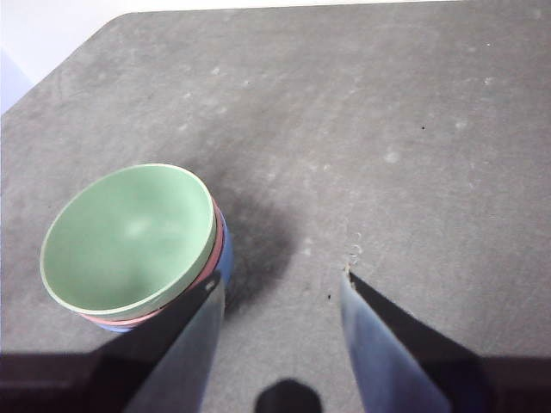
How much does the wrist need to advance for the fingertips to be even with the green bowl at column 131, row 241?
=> approximately 0.257 meters
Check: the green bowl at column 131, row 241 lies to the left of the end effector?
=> yes
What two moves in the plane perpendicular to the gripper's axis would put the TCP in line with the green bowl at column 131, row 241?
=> left 0.160 meters, down 0.113 meters
